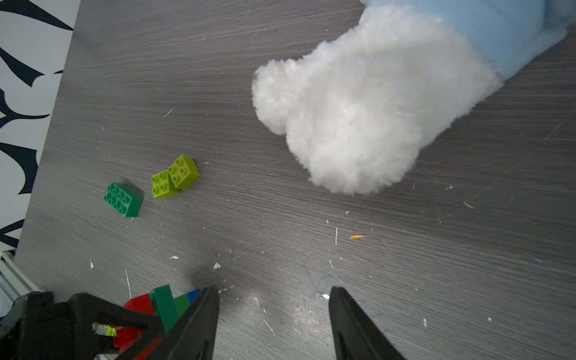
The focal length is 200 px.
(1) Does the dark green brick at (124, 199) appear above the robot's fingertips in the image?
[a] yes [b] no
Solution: a
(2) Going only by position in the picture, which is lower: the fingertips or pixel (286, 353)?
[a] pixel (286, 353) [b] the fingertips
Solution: a
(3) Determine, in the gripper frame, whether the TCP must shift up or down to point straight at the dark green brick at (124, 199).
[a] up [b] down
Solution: b
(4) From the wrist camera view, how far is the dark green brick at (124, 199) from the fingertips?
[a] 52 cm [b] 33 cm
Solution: b
